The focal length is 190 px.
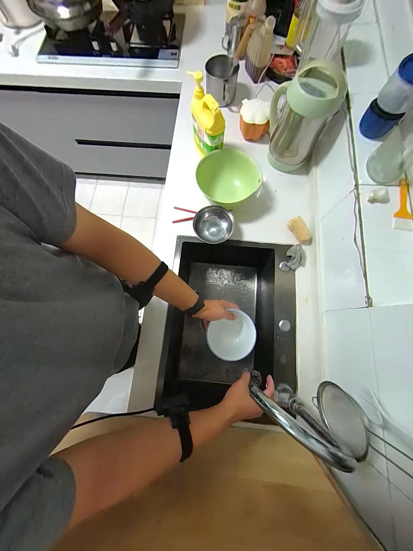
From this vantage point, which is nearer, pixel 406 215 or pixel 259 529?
pixel 259 529

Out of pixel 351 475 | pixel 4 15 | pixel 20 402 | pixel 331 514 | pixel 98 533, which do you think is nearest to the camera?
pixel 20 402

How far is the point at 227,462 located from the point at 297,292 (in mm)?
518

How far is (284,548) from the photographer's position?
299 mm

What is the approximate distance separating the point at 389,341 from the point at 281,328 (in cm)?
26.5

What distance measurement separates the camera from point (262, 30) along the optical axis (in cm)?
76.2

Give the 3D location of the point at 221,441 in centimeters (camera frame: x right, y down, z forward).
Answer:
(4.0, 44.0, 49.3)

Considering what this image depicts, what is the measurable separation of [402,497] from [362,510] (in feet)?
0.412

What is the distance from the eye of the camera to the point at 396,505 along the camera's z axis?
1.090 ft

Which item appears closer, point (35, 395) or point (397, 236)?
point (35, 395)

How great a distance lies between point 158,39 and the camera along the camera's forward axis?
94.4 cm

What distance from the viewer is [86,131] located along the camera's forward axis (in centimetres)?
116.4

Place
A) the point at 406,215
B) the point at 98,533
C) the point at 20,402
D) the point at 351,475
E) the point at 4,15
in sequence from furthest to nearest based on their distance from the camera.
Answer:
the point at 4,15
the point at 406,215
the point at 351,475
the point at 98,533
the point at 20,402

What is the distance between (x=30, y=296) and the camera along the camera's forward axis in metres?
0.213

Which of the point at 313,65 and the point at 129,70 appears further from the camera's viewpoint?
the point at 129,70

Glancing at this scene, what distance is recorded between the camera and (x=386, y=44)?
612mm

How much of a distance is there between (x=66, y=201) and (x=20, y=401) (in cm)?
25.2

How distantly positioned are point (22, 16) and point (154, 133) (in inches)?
26.83

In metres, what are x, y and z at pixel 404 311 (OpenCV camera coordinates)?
(0.499, 0.091, 0.467)

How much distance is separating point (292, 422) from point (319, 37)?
102.6 centimetres

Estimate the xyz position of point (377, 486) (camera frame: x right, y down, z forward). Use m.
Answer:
(0.339, 0.417, 0.367)

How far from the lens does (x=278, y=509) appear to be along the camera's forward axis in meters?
0.352

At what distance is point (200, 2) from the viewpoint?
3.442ft
